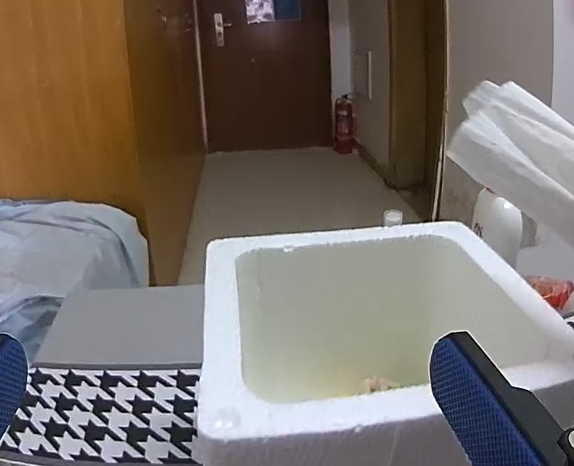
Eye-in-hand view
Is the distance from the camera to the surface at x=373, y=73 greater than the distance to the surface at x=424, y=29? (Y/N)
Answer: Y
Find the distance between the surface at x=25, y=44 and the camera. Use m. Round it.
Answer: around 1.2 m
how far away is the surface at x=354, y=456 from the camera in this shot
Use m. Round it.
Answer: around 0.2 m
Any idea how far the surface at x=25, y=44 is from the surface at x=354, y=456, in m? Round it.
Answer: around 1.4 m
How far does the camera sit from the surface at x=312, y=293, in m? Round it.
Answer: around 0.3 m
